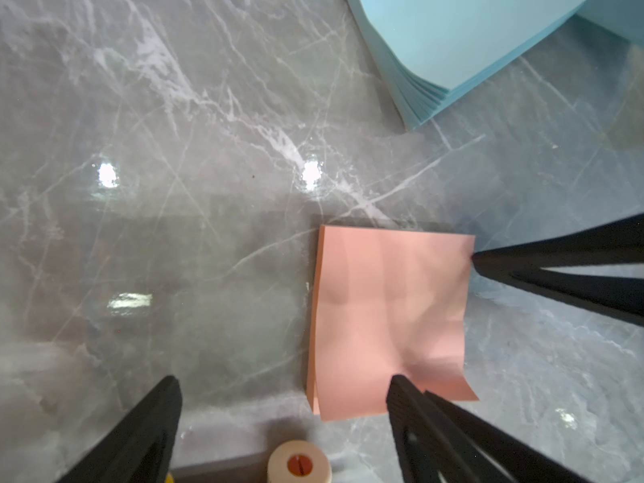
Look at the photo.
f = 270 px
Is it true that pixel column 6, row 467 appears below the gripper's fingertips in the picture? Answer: yes
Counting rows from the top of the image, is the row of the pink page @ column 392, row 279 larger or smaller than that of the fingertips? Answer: smaller
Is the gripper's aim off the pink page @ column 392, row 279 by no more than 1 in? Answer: no
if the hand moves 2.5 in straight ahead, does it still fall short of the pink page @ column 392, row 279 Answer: no
